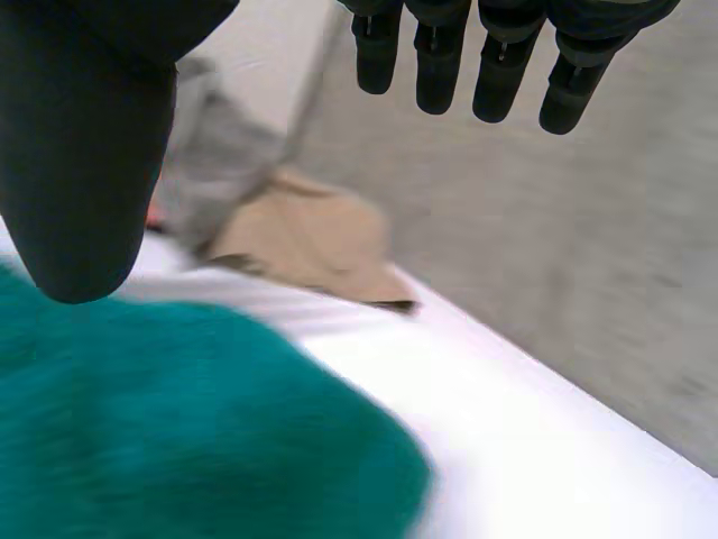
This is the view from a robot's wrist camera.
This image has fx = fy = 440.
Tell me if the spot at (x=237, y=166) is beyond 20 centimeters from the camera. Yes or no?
Yes.
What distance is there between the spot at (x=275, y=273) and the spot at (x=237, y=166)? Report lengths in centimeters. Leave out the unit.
13.0
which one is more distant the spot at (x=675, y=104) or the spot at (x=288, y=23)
spot at (x=288, y=23)
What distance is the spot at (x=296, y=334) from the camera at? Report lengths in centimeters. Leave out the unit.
38.0
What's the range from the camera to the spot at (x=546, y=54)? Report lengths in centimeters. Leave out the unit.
61.3
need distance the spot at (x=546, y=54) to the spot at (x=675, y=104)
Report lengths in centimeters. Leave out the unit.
18.1
